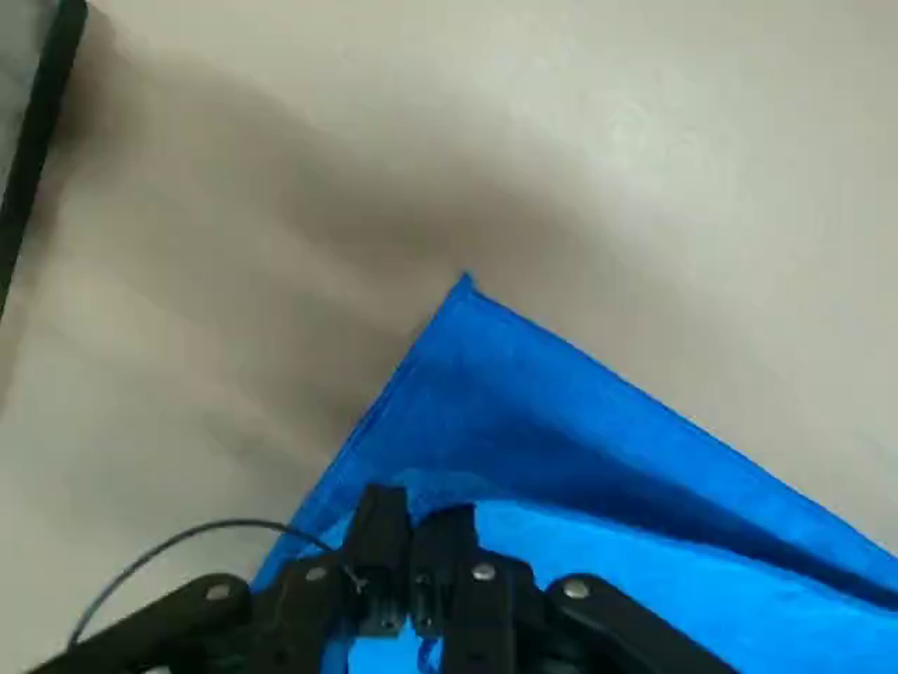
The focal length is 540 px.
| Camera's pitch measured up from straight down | 19° |
